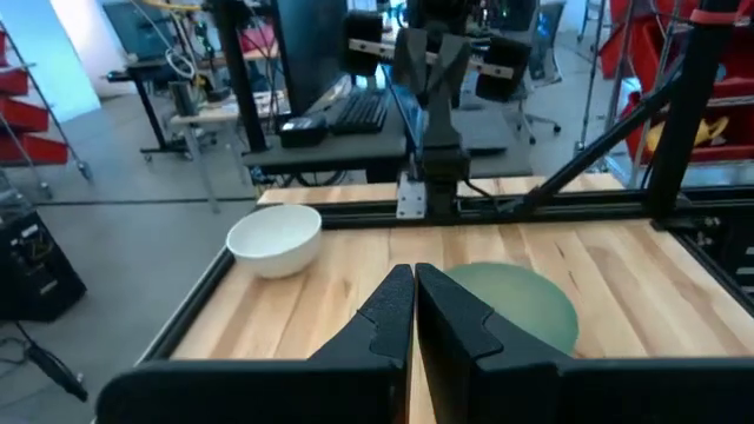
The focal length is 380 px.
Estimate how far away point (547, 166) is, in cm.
282.3
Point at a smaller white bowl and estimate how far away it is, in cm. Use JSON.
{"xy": [273, 237], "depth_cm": 65.4}
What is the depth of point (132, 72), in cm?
355.1
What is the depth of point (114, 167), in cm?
396.9
